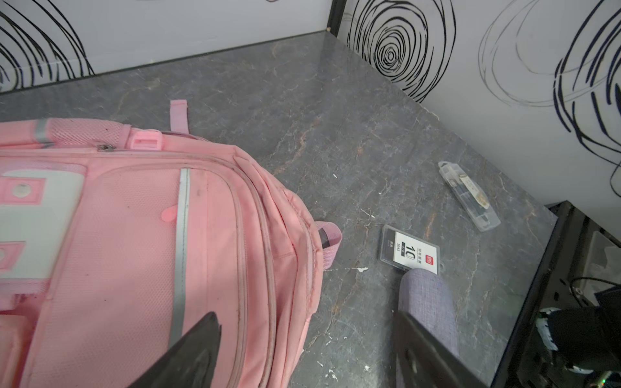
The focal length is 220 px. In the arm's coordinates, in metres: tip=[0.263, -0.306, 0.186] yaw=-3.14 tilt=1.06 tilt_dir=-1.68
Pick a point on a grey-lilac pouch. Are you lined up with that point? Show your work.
Grey-lilac pouch: at (426, 301)
Where the gripper would land if lowered straight down: (278, 337)
Error right in the picture: about 0.173 m
Error up in the picture: about 0.036 m
Picture right, in the arm's axes = (cos(yaw), sin(yaw)) = (cos(-3.14), sin(-3.14)) = (-1.000, -0.002)
Picture up, in the arm's axes = (-sin(yaw), cos(yaw)) = (0.002, -1.000)
Move = error right * picture right + error up * picture up = 0.173 * (-1.000, -0.002) + 0.036 * (0.002, -1.000) = (-0.173, -0.036) m
New position = tip + move = (0.263, -0.306) + (-0.173, -0.036) = (0.090, -0.342) m
Distance to move = sqrt((-0.173)^2 + (-0.036)^2) = 0.177 m
Lined up (within 0.02 m)? 0.177 >= 0.02, so no
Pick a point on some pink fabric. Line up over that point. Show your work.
Pink fabric: at (134, 235)
Where the gripper would land if lowered straight down: (278, 337)
Error right in the picture: about -0.144 m
Error up in the picture: about 0.078 m
Picture right, in the arm's axes = (cos(yaw), sin(yaw)) = (cos(-3.14), sin(-3.14)) = (-1.000, -0.002)
Picture up, in the arm's axes = (-sin(yaw), cos(yaw)) = (0.002, -1.000)
Move = error right * picture right + error up * picture up = -0.144 * (-1.000, -0.002) + 0.078 * (0.002, -1.000) = (0.144, -0.078) m
New position = tip + move = (0.263, -0.306) + (0.144, -0.078) = (0.407, -0.384) m
Distance to move = sqrt(0.144^2 + (-0.078)^2) = 0.164 m
Lined up already (within 0.02 m)? 0.164 >= 0.02, so no
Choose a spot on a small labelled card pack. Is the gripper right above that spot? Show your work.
Small labelled card pack: at (408, 251)
Where the gripper would land if lowered straight down: (278, 337)
Error right in the picture: about 0.185 m
Error up in the picture: about 0.104 m
Picture right, in the arm's axes = (cos(yaw), sin(yaw)) = (cos(-3.14), sin(-3.14)) = (-1.000, -0.002)
Picture up, in the arm's axes = (-sin(yaw), cos(yaw)) = (0.002, -1.000)
Move = error right * picture right + error up * picture up = 0.185 * (-1.000, -0.002) + 0.104 * (0.002, -1.000) = (-0.185, -0.104) m
New position = tip + move = (0.263, -0.306) + (-0.185, -0.104) = (0.078, -0.410) m
Distance to move = sqrt((-0.185)^2 + (-0.104)^2) = 0.212 m
Lined up (within 0.02 m)? 0.212 >= 0.02, so no
